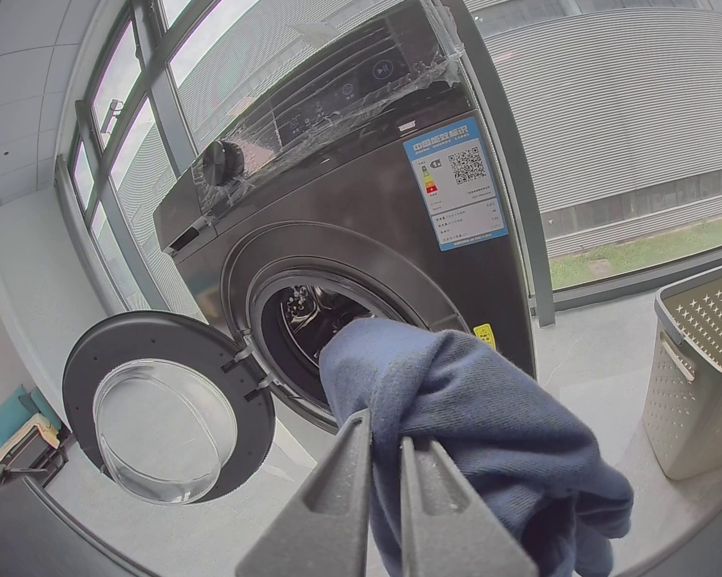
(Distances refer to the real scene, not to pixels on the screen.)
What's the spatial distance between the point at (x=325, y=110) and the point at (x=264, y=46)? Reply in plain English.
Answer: Going straight from the point at (x=325, y=110) to the point at (x=264, y=46) covers 118.2 centimeters.
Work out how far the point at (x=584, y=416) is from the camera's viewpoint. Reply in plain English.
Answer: The range from the camera to the point at (x=584, y=416) is 50.7 centimeters.
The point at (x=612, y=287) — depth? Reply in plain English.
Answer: The camera sees the point at (x=612, y=287) at a depth of 76.7 centimeters.
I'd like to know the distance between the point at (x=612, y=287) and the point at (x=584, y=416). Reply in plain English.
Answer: Between the point at (x=612, y=287) and the point at (x=584, y=416), the distance is 59.1 centimeters.
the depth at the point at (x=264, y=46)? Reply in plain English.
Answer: From the lens, the point at (x=264, y=46) is about 85.7 centimeters away.
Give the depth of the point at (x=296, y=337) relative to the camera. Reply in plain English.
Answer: The picture puts the point at (x=296, y=337) at a depth of 56.4 centimeters.
